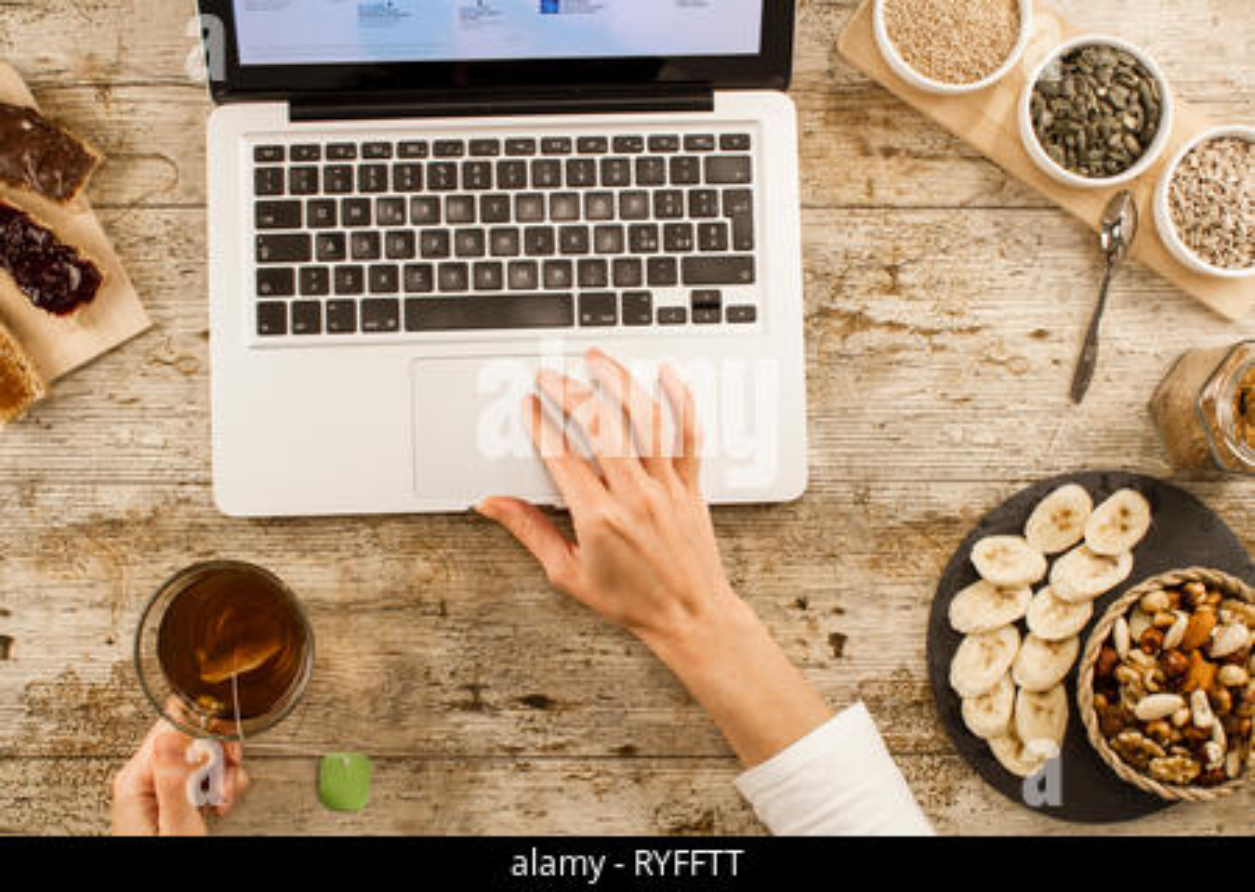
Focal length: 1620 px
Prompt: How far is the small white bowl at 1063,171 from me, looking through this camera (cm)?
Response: Maybe 90.1 cm.

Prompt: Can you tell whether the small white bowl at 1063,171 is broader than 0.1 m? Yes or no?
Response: No

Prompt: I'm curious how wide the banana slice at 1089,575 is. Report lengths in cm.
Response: Probably around 2.9 cm.

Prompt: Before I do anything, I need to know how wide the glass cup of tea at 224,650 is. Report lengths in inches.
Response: 3.8 in

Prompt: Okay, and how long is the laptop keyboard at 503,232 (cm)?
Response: Roughly 27.1 cm at its longest.

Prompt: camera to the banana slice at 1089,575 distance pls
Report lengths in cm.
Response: The camera is 89.9 cm from the banana slice at 1089,575.

